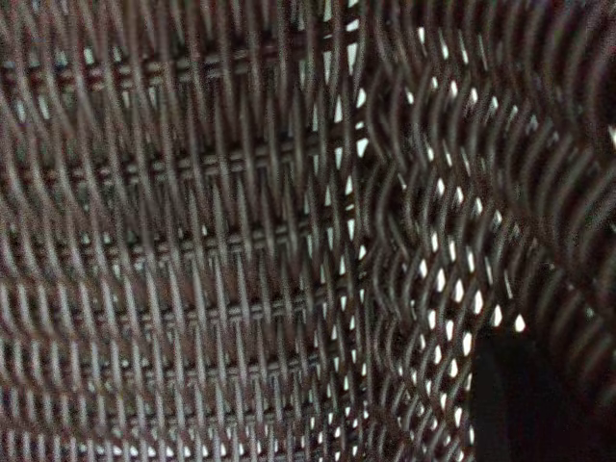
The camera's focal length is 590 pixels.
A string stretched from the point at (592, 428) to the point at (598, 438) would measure 0.3cm.
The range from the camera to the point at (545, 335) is 11.9cm.
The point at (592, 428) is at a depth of 9.2cm.
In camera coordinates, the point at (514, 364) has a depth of 10.8cm.
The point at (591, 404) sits 9.7cm from the camera.
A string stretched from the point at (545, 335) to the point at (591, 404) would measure 2.3cm.
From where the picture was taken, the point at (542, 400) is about 9.7cm away.
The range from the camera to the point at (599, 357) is 10.5cm.
